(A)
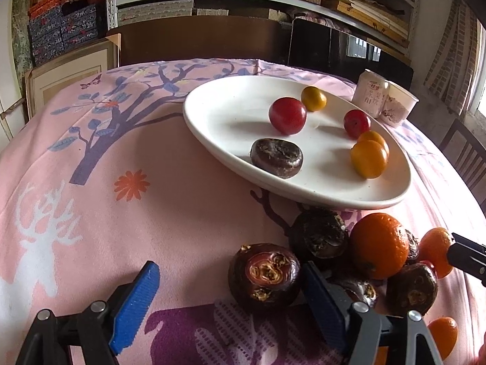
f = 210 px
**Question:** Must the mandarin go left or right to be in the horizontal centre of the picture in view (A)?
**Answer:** left

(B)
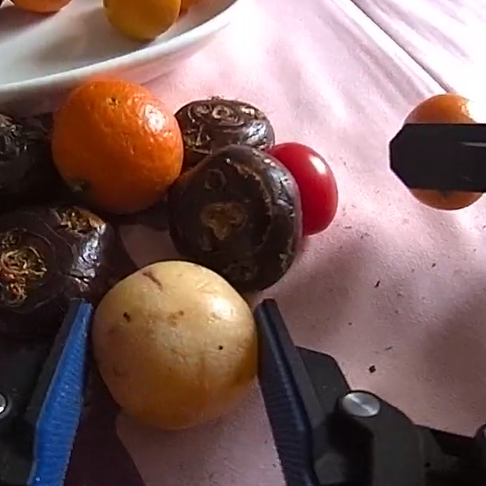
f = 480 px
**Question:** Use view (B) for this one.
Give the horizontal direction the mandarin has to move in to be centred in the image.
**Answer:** right

